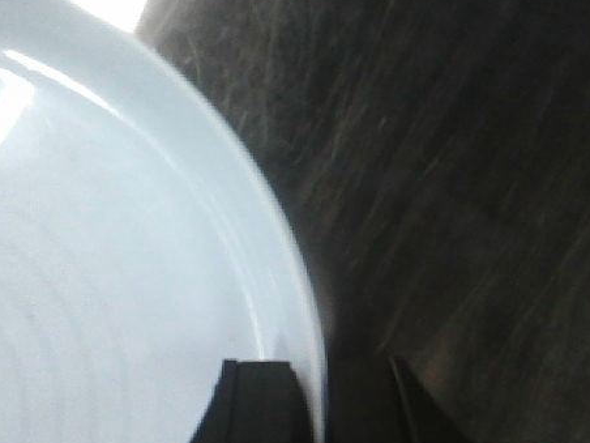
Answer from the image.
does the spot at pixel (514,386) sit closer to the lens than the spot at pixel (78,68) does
no

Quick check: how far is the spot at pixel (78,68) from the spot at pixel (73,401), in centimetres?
6.8 cm

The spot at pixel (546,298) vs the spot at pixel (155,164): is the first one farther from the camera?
yes

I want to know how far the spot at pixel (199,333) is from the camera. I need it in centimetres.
13.4 cm

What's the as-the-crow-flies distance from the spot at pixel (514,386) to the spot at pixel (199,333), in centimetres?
8.0 cm

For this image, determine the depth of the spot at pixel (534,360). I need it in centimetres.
16.1 cm

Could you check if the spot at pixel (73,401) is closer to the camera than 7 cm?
no

